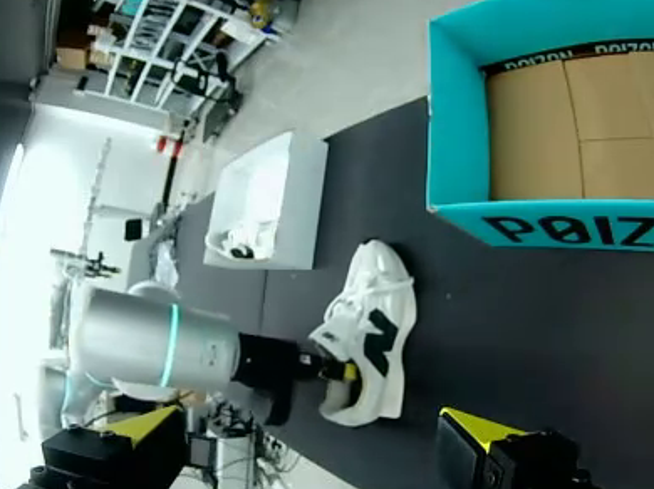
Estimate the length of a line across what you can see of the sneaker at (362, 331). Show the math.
Actual span ≈ 27.7 cm
Edges: (348, 424), (376, 242)
Apparent span = √((376 − 348)² + (424 − 242)²) = 184 px
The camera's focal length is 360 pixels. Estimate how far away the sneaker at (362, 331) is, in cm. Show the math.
Distance from the camera = focal length × actual span ÷ apparent span = 360 × 27.7 ÷ 184 = 54.2 cm
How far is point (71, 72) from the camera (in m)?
3.659
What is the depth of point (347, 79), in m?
2.030
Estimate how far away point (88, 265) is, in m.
1.556
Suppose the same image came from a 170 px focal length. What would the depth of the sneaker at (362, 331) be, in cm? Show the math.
Distance from the camera = focal length × actual span ÷ apparent span = 170 × 27.7 ÷ 184 = 25.6 cm
